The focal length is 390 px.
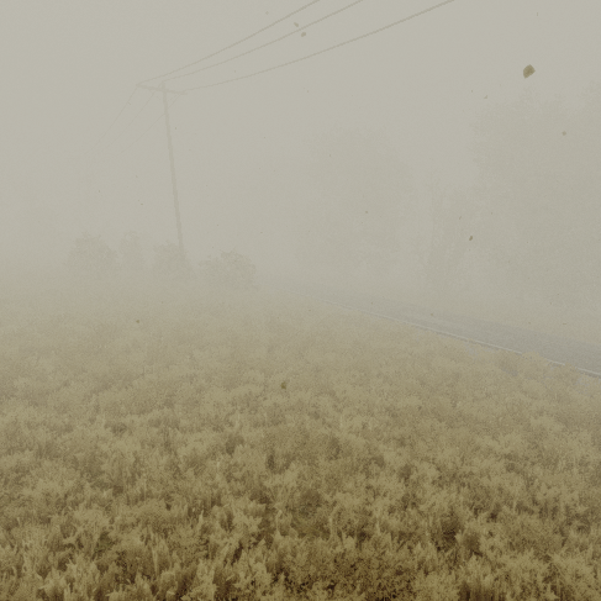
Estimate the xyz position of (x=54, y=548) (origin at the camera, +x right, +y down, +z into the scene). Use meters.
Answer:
(-2.62, 2.66, 4.30)

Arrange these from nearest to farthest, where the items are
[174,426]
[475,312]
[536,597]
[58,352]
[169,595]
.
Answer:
[169,595], [536,597], [174,426], [58,352], [475,312]

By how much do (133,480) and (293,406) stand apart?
11.3 ft

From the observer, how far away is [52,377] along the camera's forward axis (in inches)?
357

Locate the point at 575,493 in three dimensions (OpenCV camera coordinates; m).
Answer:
(3.79, 2.65, 5.12)

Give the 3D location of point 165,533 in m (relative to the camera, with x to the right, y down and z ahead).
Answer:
(-1.59, 2.79, 4.72)

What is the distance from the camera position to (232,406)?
7.90 metres

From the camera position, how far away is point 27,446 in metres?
6.11

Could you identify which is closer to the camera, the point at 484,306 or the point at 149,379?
the point at 149,379

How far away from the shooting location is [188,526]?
15.2ft

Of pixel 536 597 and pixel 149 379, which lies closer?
pixel 536 597

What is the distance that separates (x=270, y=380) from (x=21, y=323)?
8.84m

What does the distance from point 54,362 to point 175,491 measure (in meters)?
5.96

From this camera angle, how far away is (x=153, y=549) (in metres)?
4.17

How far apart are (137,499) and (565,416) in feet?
29.2

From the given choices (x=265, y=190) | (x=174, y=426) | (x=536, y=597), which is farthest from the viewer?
(x=265, y=190)

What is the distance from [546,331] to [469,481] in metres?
19.5

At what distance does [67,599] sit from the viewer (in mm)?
3534

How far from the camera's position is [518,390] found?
10.4 meters

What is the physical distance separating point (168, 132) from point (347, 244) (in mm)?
21249

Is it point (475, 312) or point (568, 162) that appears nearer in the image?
point (475, 312)
